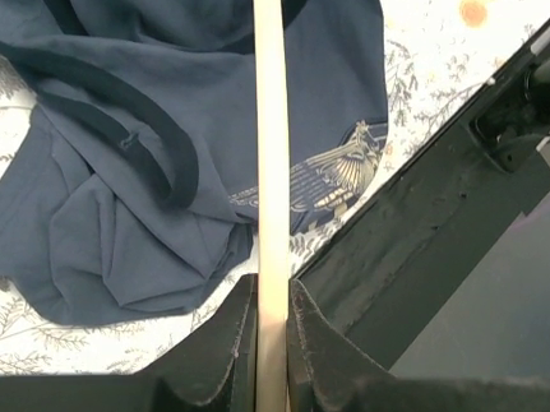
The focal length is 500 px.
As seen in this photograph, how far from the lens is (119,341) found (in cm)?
38.6

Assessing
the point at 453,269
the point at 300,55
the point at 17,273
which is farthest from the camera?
the point at 453,269

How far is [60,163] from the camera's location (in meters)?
0.37

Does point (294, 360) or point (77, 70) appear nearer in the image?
point (294, 360)

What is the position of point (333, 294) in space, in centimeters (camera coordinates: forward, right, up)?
(44.6, 5.3, -7.9)

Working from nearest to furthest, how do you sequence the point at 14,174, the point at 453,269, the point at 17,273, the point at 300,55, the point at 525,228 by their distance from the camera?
the point at 17,273 < the point at 14,174 < the point at 300,55 < the point at 453,269 < the point at 525,228

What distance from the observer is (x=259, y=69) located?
0.438ft

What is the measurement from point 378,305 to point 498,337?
13.9 cm

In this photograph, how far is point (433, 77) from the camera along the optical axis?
20.20 inches

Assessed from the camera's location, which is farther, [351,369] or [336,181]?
[336,181]

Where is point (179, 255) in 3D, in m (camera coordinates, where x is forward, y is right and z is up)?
(0.367, -0.070, -0.037)

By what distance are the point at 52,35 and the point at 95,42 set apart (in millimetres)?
29

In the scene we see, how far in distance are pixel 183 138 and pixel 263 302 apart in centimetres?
27.7

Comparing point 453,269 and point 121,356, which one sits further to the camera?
point 453,269

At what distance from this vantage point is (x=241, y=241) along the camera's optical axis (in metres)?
0.40

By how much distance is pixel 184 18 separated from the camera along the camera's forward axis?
373 mm

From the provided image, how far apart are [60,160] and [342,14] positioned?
0.25 m

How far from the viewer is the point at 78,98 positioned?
0.38 m

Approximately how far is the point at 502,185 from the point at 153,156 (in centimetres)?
35.7

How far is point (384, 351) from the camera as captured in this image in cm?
45.2

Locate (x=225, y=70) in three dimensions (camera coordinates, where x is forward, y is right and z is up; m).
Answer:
(0.377, -0.037, 0.100)

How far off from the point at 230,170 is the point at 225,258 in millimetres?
70

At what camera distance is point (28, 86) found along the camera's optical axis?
371 mm
